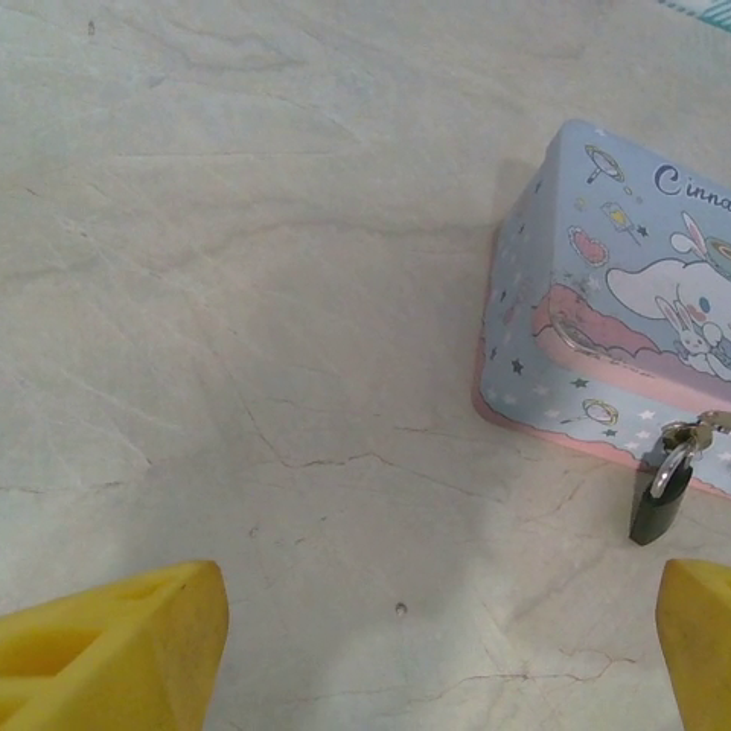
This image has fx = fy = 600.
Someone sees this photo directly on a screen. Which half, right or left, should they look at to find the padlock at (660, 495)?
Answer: right
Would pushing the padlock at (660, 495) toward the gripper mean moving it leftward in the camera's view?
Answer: yes
